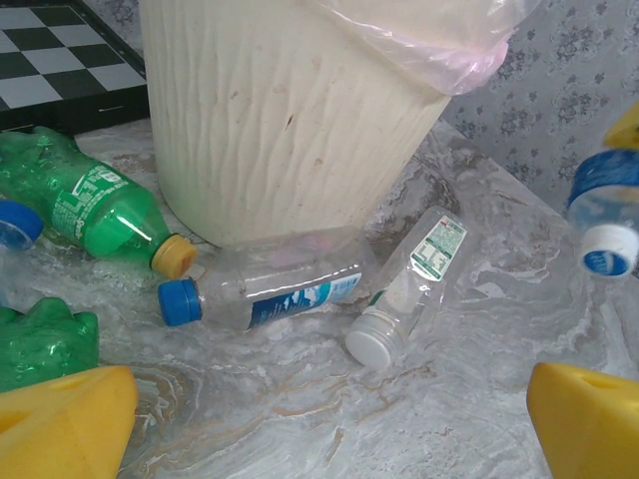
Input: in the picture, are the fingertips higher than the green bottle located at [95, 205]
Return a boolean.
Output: false
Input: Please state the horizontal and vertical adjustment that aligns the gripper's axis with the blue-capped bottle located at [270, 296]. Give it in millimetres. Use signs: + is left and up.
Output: (+40, -79)
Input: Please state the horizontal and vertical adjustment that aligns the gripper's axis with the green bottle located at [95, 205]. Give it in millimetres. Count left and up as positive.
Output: (+159, -21)
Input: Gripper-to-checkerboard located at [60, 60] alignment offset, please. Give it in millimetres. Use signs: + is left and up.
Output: (+259, +67)
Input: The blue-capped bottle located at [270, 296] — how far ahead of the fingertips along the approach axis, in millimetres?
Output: 156
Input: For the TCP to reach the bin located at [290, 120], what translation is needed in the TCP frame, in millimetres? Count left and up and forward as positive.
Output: (+23, +37, +164)
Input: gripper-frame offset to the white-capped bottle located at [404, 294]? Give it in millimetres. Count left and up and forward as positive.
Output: (-59, -99, +189)
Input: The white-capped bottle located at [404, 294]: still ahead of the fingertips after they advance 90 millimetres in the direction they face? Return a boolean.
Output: true
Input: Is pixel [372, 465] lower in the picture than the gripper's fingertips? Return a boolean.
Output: true
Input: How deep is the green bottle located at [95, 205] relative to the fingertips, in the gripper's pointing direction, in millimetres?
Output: 178
